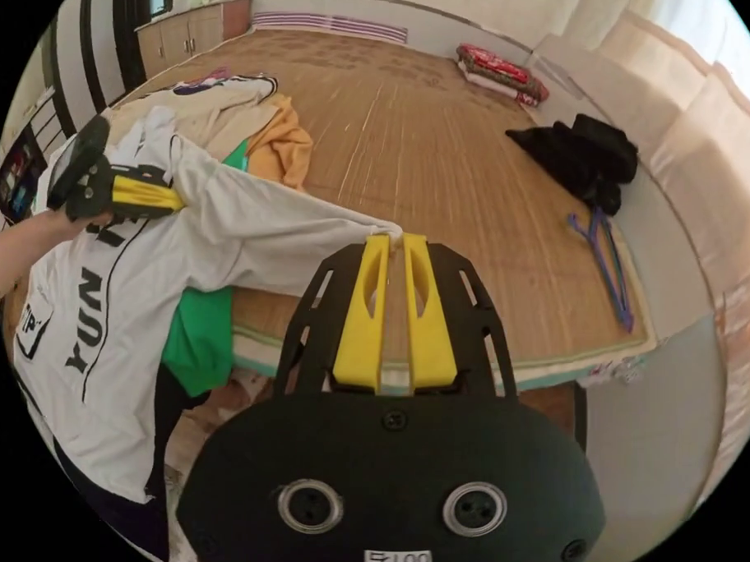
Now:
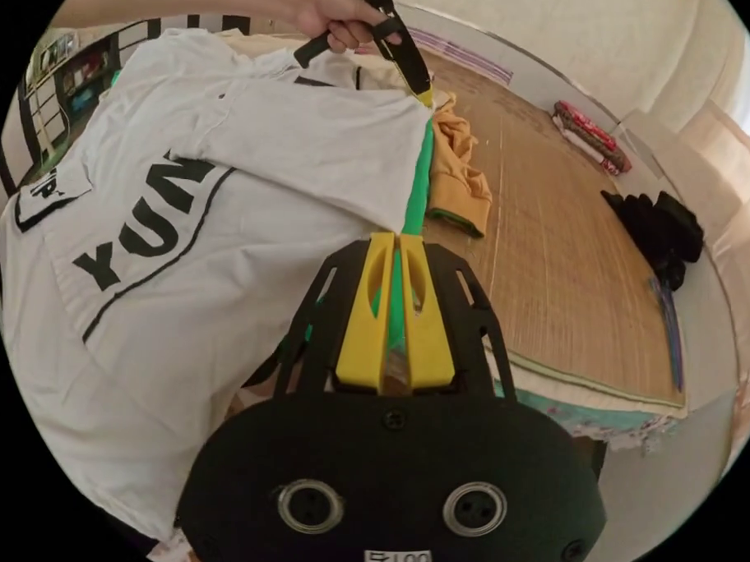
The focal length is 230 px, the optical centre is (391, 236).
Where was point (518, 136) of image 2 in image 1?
[395, 103]
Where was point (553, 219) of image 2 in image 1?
[414, 192]
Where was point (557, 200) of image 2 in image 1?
[428, 165]
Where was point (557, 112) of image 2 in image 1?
[460, 57]
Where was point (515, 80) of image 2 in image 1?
[411, 36]
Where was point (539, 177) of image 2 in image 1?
[409, 145]
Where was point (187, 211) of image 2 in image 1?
[101, 313]
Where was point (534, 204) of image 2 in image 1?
[390, 183]
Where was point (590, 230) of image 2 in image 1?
[474, 185]
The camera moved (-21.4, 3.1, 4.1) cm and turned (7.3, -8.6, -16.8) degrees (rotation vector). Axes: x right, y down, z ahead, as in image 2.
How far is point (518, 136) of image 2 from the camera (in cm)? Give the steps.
In image 1: (395, 103)
Lens distortion: too large to triangulate
Depth by eye ≈ 71.3 cm
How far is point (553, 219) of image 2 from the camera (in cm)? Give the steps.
In image 1: (414, 192)
Lens distortion: too large to triangulate
Depth by eye ≈ 42.4 cm
